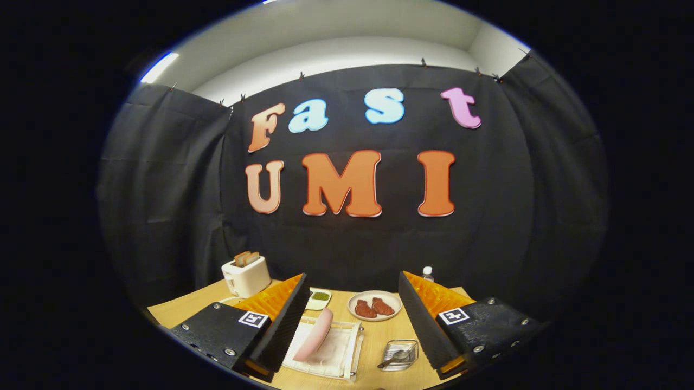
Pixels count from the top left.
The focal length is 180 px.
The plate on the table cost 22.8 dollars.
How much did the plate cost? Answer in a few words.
22.8 dollars

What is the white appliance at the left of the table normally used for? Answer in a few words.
Toasting bread

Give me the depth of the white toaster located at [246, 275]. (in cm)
51.7

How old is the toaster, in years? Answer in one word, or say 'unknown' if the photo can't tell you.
Unknown

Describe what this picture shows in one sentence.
A fisheye view shows a two-jawed gripper over a wooden table with a toaster, a plate of food and other items, in front of a black curtain with colourful letters on it.

